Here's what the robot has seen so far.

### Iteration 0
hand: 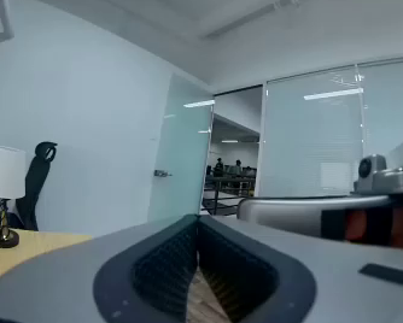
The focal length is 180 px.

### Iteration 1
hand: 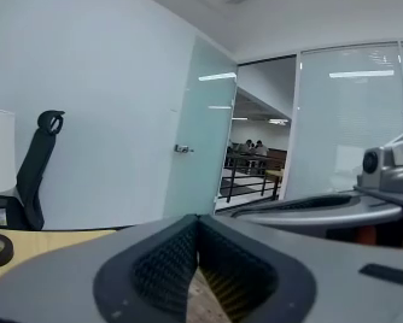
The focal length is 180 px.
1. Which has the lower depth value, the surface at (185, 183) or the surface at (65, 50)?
The surface at (65, 50).
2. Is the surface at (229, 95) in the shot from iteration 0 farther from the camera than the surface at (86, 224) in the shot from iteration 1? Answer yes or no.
Yes.
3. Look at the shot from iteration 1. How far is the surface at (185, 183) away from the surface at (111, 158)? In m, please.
0.91 meters.
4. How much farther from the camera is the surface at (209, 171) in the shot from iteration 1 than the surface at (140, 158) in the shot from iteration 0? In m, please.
0.32 meters.
